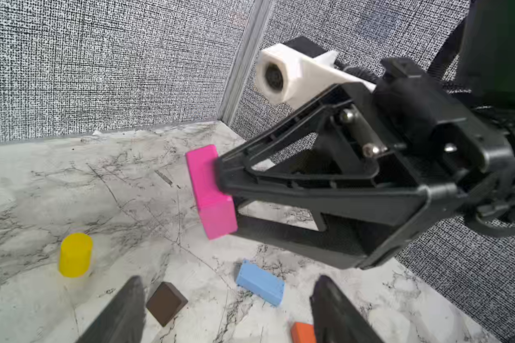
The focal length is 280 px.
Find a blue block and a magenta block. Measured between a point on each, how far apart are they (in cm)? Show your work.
Blue block: pixel (256, 279), depth ≈ 35.3 cm
Magenta block: pixel (214, 204), depth ≈ 11.7 cm
Offset across the image ≈ 15.3 cm
Depth offset = 35.3 − 11.7 = 23.6 cm
Total distance = √(offset across the image² + depth offset²) = √(15.3² + 23.6²) = 28.1 cm
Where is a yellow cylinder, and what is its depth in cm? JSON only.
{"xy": [77, 245], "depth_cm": 29.1}
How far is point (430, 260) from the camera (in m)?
0.55
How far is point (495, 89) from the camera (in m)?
0.14
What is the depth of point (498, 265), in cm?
48.3
